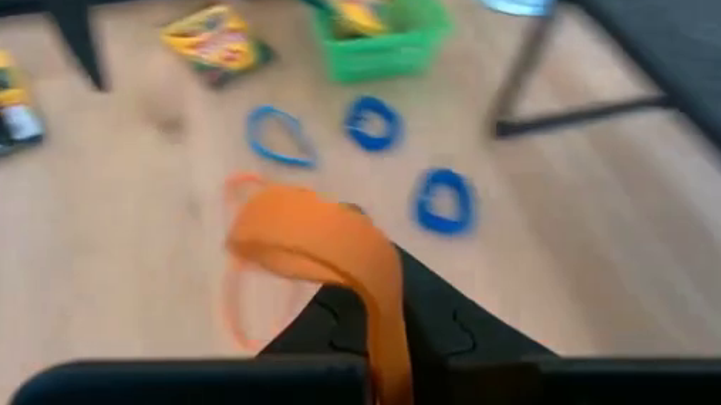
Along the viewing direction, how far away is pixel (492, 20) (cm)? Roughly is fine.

50

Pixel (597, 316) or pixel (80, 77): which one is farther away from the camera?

pixel (80, 77)

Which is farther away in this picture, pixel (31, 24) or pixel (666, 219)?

pixel (31, 24)

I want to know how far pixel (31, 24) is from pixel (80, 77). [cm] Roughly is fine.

11

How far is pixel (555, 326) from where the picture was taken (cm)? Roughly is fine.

32

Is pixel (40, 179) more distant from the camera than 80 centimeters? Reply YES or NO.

NO

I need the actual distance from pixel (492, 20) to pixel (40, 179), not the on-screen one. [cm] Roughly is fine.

46

